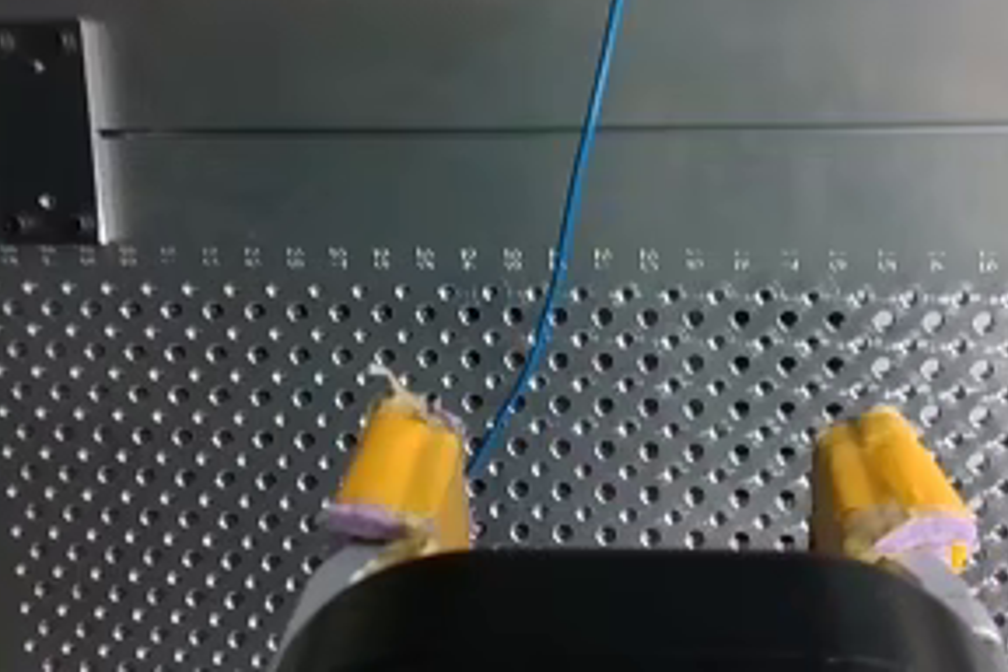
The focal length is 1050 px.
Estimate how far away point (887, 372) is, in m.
0.448
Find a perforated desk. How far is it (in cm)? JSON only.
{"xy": [932, 358], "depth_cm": 44.3}
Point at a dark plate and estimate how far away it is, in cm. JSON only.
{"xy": [43, 131], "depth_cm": 47.4}
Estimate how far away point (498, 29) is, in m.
0.443
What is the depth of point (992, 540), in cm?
45.2
